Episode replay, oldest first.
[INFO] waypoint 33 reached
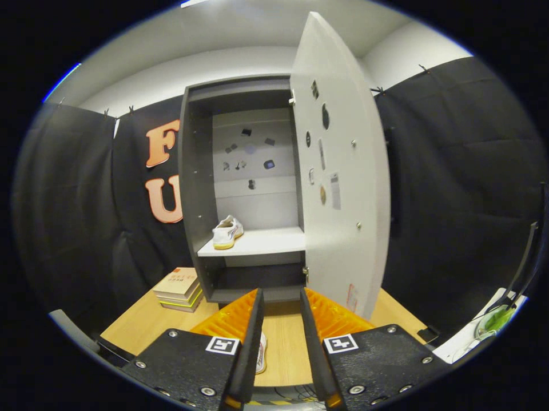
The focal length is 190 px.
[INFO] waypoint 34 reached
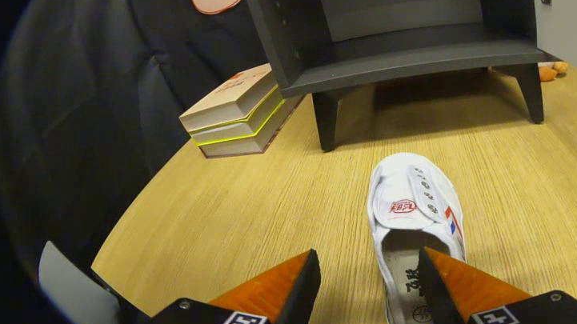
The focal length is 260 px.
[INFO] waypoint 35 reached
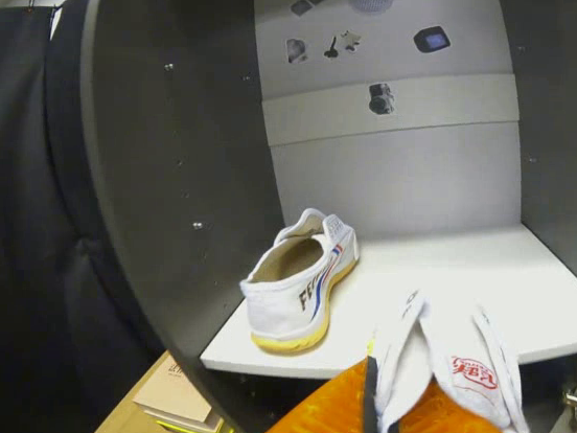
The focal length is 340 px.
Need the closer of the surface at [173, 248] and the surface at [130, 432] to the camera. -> surface at [173, 248]
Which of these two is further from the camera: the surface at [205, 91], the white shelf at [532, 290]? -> surface at [205, 91]
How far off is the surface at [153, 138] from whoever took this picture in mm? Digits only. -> 255
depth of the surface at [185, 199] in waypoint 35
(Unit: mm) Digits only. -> 291
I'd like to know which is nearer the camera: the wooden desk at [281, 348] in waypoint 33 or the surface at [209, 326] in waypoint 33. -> surface at [209, 326] in waypoint 33
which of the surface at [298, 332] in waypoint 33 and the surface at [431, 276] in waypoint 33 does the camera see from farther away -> surface at [431, 276] in waypoint 33
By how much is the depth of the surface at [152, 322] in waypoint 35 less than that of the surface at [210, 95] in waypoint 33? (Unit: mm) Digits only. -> 250
